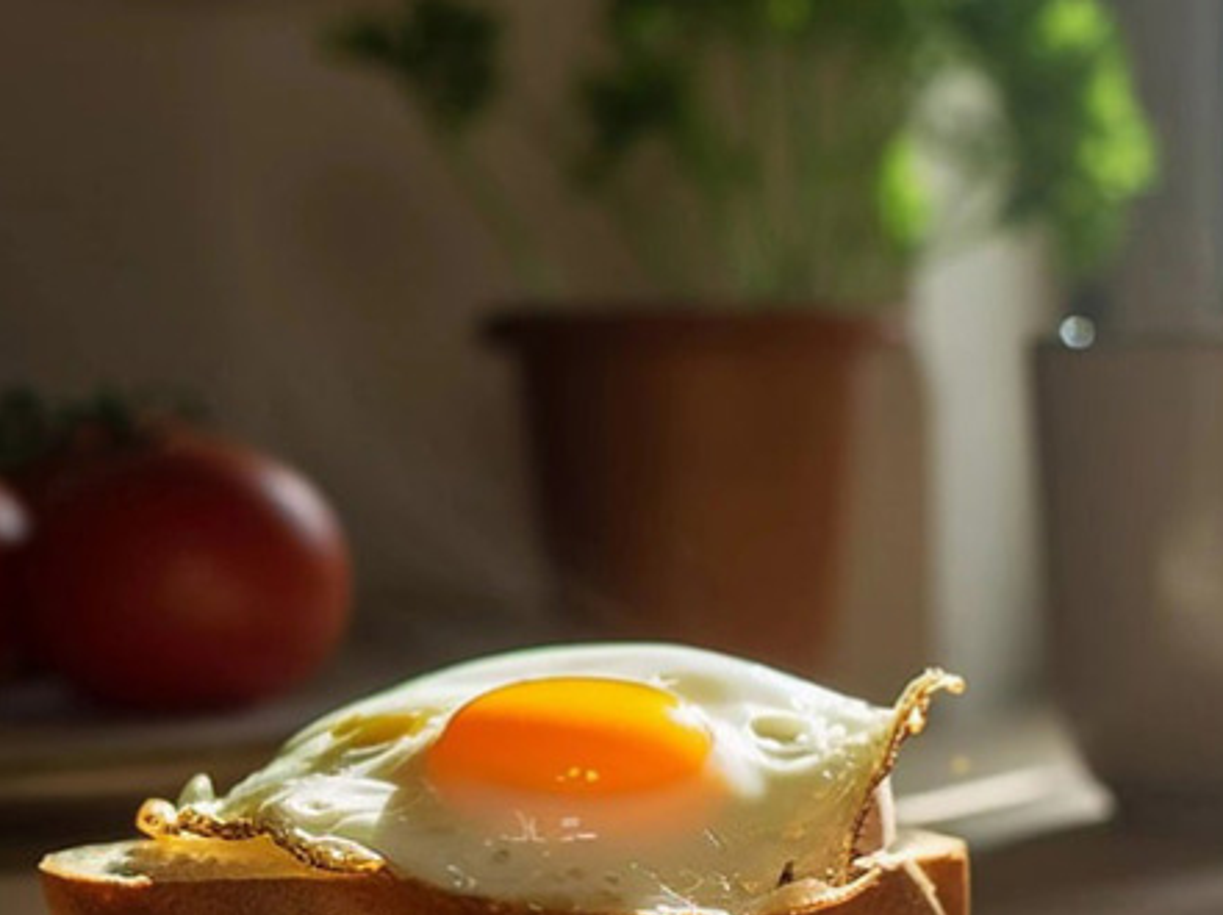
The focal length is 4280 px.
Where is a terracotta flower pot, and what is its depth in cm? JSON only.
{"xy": [705, 467], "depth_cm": 88.0}
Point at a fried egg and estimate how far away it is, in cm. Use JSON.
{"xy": [583, 783], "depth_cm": 59.8}
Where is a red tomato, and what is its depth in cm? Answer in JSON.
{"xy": [187, 578], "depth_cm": 81.7}
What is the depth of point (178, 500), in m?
0.836
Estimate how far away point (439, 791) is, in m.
0.603
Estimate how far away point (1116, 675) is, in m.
0.746
